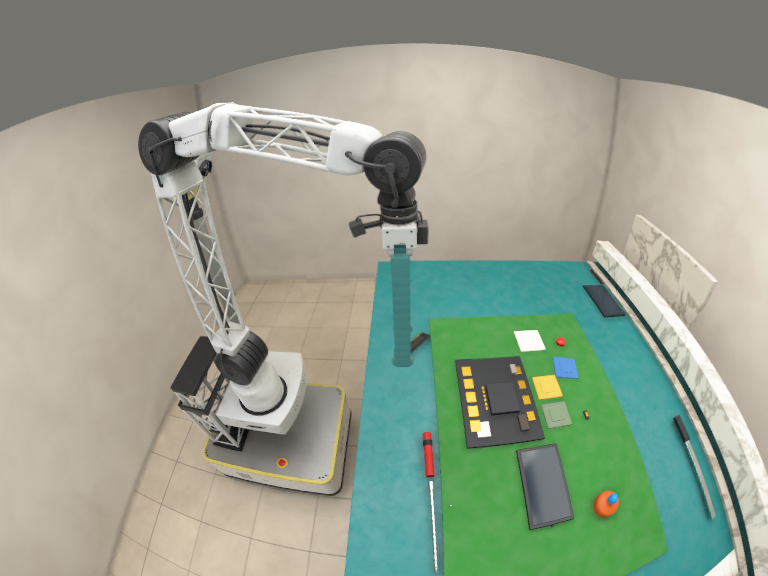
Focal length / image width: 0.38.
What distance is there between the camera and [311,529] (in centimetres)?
101.7

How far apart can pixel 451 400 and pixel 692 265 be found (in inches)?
45.88

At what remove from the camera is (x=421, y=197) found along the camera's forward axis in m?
2.175

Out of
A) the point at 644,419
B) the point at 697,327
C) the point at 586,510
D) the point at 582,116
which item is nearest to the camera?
the point at 586,510

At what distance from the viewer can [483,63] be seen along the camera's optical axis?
5.021ft

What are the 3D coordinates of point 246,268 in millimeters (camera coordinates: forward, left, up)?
(2639, 1327, 188)

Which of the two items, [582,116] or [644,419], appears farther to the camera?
[582,116]

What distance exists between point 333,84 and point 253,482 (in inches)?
95.81

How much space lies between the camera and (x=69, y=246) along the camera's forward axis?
828mm

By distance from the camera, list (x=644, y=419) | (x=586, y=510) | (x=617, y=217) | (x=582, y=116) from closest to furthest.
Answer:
(x=586, y=510) → (x=644, y=419) → (x=582, y=116) → (x=617, y=217)

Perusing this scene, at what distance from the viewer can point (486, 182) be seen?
6.771 ft

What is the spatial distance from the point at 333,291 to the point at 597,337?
202.4 cm

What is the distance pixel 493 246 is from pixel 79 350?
294.3 cm

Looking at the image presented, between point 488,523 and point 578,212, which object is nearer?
point 488,523

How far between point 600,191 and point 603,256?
4.177 feet

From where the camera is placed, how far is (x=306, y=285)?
8.508 ft

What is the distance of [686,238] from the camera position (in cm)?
110.3

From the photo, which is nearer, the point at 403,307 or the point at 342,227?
the point at 403,307

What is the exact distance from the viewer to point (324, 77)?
1.652 metres

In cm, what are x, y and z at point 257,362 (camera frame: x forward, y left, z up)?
(89.3, 41.7, -24.6)

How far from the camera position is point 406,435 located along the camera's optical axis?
0.708 metres

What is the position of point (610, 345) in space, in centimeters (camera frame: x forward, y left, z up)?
(87.1, -85.3, -21.7)

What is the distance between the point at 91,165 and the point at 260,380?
4.739 feet
